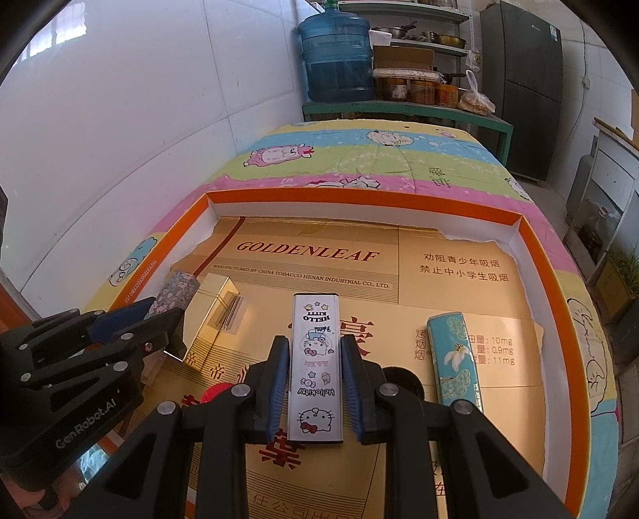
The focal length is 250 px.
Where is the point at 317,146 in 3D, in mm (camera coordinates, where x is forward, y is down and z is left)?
(396, -195, 2)

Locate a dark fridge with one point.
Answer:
[521,77]

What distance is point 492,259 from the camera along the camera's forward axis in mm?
163

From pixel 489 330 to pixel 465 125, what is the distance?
207.1 cm

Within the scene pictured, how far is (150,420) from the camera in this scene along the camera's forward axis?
0.170ft

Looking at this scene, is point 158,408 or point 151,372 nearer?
point 158,408

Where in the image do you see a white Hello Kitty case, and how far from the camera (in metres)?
[315, 360], 0.111 metres

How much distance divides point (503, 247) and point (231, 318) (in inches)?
8.63

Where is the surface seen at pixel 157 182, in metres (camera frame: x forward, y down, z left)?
(0.275, -0.110, 0.219)

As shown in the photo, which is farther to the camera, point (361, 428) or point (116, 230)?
point (116, 230)

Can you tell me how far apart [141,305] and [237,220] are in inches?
5.18

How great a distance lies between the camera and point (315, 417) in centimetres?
9.3

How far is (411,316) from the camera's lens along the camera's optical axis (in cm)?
13.5

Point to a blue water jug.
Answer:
(337, 57)

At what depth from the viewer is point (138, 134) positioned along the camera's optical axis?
22.4 centimetres

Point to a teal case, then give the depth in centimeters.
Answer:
(454, 356), 10.3 centimeters

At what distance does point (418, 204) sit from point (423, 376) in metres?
0.131

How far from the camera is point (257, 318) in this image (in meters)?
0.145

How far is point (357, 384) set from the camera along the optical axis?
0.079 metres

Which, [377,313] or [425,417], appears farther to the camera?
[377,313]

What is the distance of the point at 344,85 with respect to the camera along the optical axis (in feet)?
2.482
